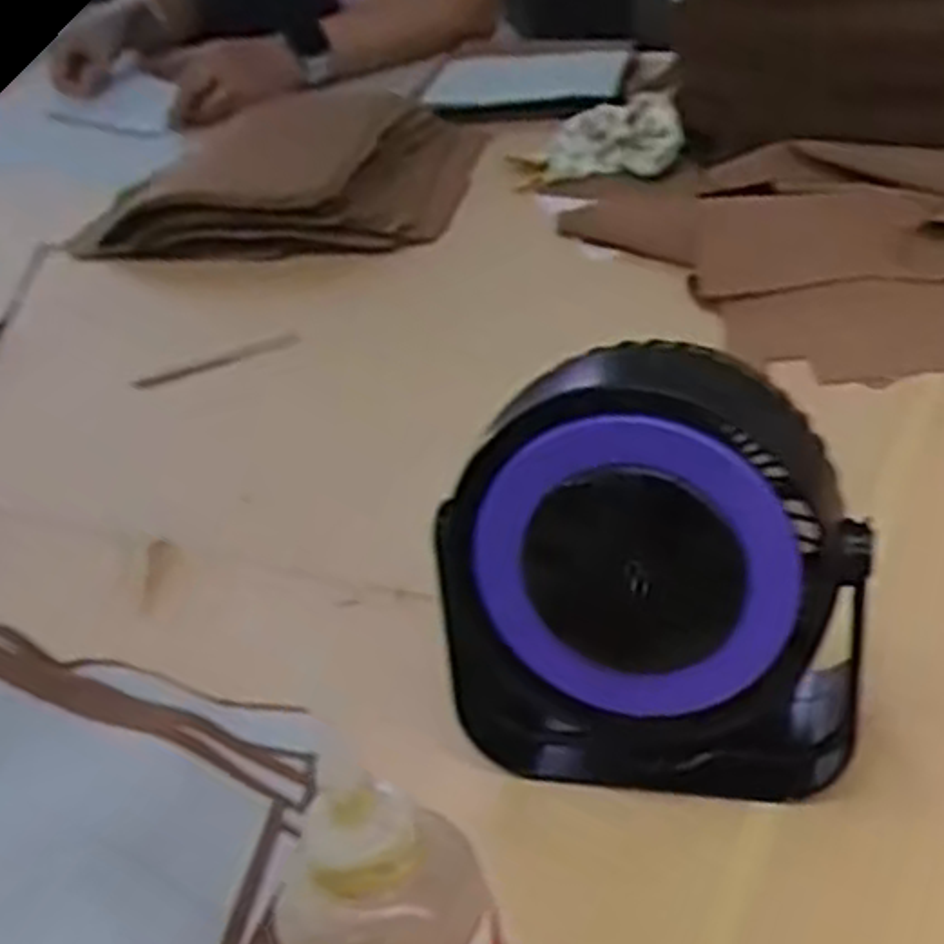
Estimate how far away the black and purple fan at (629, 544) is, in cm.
44.8
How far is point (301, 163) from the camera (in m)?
0.965
